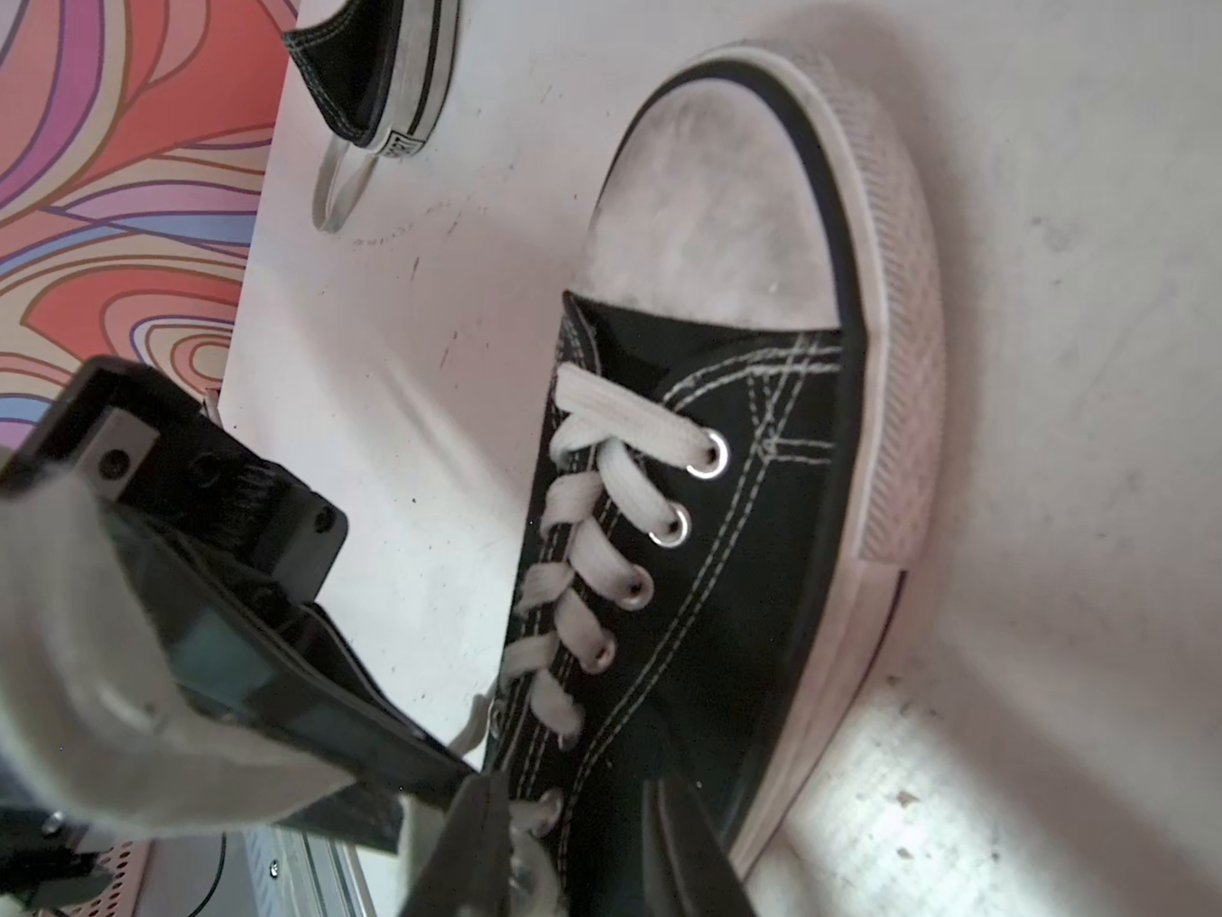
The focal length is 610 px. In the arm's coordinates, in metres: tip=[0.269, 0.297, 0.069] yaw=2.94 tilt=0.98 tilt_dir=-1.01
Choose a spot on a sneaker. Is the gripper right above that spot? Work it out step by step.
Sneaker: at (372, 60)
Spot straight below the gripper: (715, 772)
Gap right in the image ≈ -0.158 m
Gap up in the image ≈ 0.242 m
Image right, in the arm's axes = (cos(yaw), sin(yaw)) = (cos(2.94), sin(2.94)) = (-0.980, 0.200)
Image up, in the arm's axes = (-sin(yaw), cos(yaw)) = (-0.200, -0.980)
Move = gap right × image right + gap up × image up = -0.158 × (-0.980, 0.200) + 0.242 × (-0.200, -0.980) = (0.106, -0.269) m
Goal = tip + move = (0.269, 0.297) + (0.106, -0.269) = (0.375, 0.028) m
Distance to move = √(0.106² + (-0.269)²) = 0.289 m
Lined up (within 0.02 m)? 0.289 ≥ 0.02, so no
